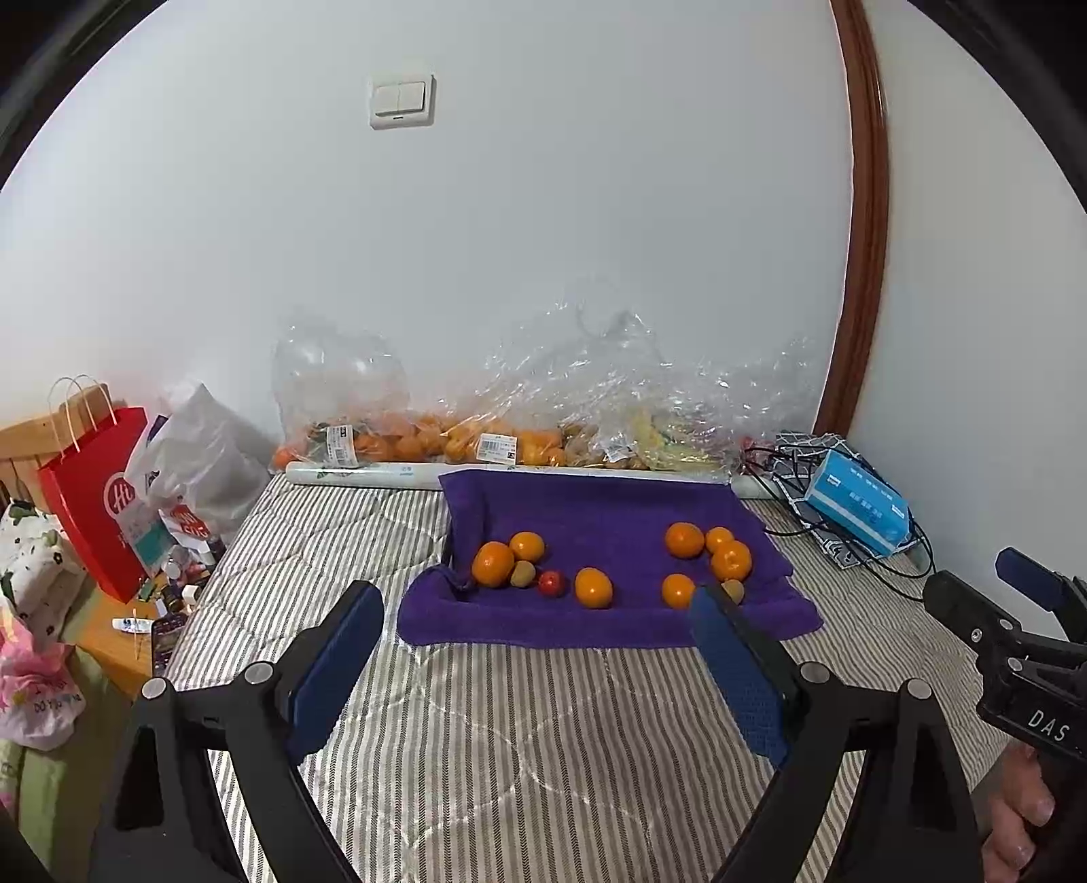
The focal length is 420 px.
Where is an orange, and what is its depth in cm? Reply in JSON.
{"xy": [492, 565], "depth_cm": 36.0}
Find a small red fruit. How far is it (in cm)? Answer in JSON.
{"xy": [552, 583], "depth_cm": 36.3}
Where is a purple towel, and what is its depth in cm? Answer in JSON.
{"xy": [605, 522], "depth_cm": 46.8}
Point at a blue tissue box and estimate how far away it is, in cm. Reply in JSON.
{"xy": [843, 488], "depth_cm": 43.1}
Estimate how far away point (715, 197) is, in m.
0.490
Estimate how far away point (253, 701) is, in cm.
5.8
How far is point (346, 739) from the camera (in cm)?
23.2
